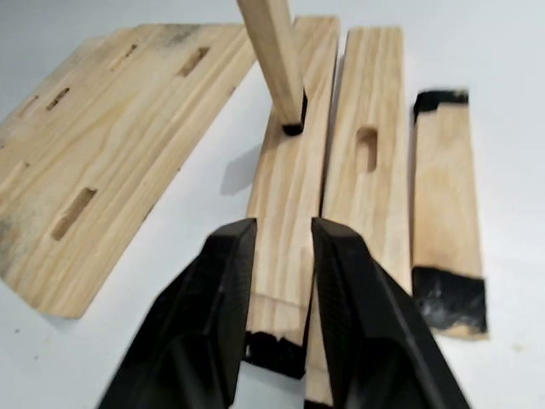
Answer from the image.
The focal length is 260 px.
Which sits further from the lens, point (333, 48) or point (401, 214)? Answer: point (333, 48)
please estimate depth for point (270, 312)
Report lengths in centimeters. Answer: 11.2
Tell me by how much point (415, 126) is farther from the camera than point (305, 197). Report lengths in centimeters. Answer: 3.3
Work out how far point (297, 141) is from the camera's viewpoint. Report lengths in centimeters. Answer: 15.3
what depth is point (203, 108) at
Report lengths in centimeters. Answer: 20.6
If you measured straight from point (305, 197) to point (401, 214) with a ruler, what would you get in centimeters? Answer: 4.6
